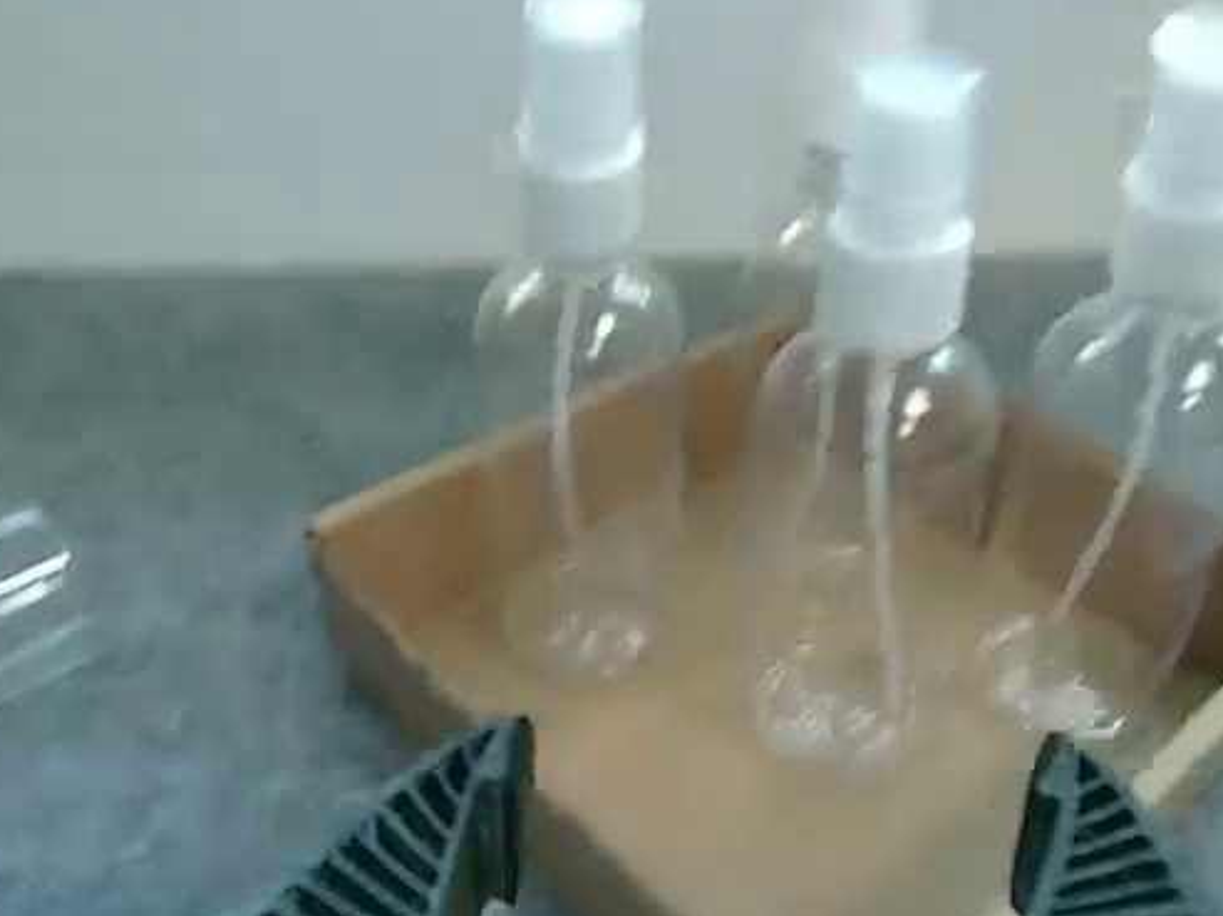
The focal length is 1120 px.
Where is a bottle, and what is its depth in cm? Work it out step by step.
Position in the image: (876, 430)
Edges: (761, 393), (997, 420)
Span in the image = sqrt((997 - 761)**2 + (420 - 393)**2) = 238 px
True span ~ 4.2 cm
Depth = focal length * true span / span in the image = 1120 * 4.2 / 238 = 19.8 cm
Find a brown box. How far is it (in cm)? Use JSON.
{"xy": [809, 914], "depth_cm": 21.4}
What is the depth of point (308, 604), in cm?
28.0
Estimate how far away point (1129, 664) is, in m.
0.243
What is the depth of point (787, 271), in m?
0.231
